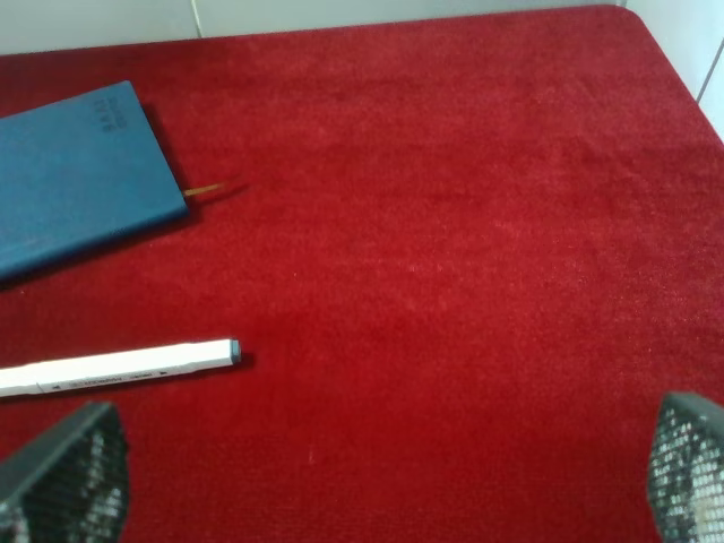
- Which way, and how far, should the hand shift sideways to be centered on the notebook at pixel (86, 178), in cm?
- Probably 20.4 cm left.
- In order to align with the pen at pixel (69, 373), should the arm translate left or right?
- My answer: left.
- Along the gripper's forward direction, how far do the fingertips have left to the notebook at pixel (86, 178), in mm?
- 396 mm or so.
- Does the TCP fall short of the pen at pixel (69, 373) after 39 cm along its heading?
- no
